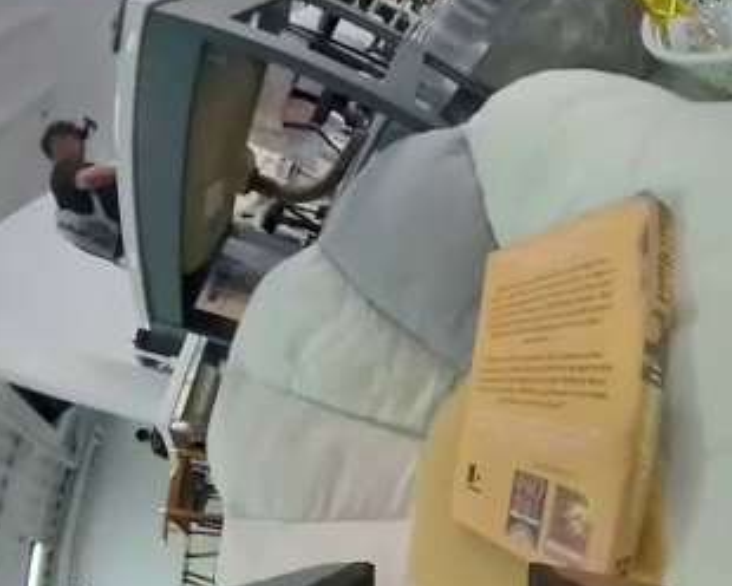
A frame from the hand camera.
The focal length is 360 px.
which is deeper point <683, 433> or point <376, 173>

point <376, 173>

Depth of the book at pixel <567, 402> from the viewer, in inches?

7.4

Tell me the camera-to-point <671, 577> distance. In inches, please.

4.3

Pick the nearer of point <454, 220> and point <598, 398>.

point <598, 398>

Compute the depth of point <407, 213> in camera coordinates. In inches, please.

16.7

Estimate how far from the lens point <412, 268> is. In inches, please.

17.1

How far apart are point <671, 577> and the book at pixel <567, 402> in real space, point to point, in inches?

5.0

